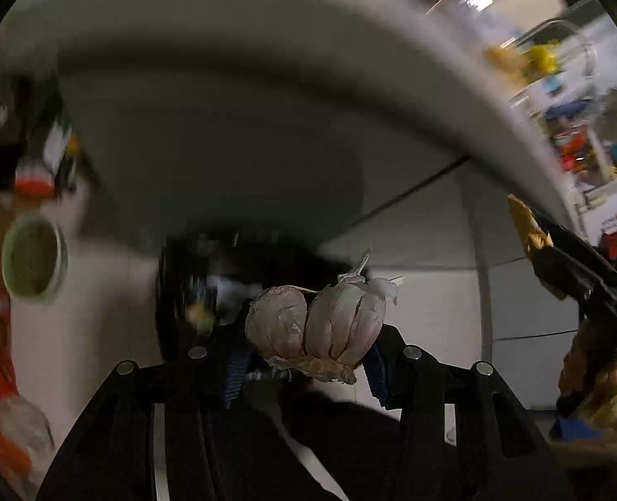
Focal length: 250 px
point-to-point distance the point at (473, 295)–the pale garlic bulb at (317, 327):
62 inches.
